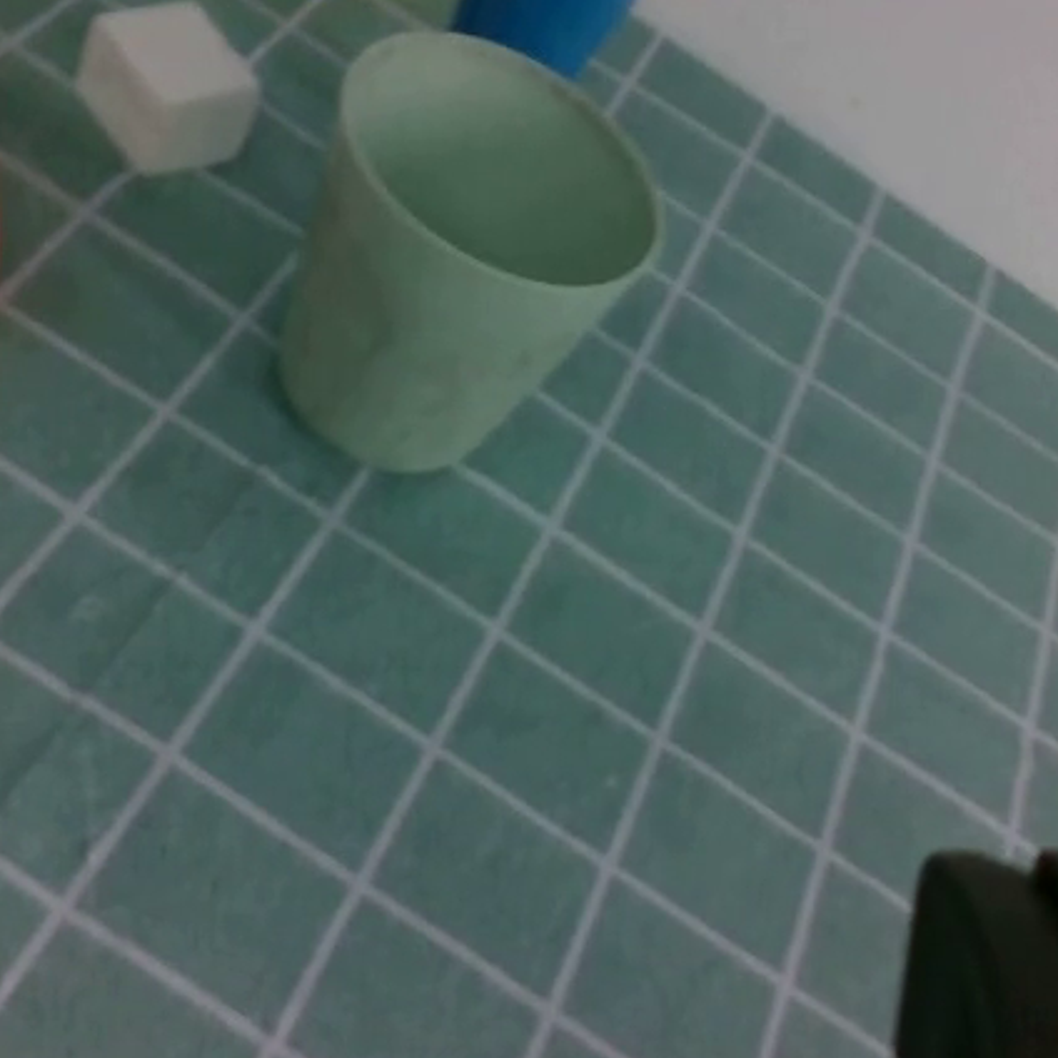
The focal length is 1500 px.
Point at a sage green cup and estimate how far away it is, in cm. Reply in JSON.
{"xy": [465, 265], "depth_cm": 31.9}
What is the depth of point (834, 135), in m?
0.574
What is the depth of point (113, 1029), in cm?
29.0
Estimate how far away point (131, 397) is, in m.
0.377
